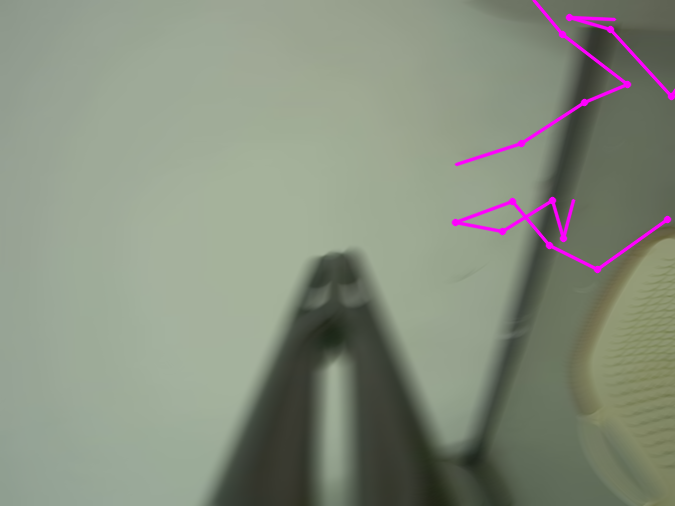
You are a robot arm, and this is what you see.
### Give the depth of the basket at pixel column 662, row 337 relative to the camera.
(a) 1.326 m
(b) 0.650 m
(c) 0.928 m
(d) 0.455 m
d

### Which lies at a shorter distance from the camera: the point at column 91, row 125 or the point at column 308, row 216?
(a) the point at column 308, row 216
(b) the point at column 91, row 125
b

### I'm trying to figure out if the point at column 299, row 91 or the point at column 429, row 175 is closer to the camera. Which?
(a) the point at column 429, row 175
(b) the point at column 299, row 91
b

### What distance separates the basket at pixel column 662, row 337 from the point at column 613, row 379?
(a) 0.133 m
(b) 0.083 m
b

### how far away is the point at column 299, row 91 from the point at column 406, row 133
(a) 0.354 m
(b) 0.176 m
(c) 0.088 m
b

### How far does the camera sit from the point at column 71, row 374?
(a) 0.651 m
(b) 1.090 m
a

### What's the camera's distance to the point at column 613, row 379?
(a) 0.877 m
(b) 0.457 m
b

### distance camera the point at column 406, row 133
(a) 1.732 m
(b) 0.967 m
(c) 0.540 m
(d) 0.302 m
c

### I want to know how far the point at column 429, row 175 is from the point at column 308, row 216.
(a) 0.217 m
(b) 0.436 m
a

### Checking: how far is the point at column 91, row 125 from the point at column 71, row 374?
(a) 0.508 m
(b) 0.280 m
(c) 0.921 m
a

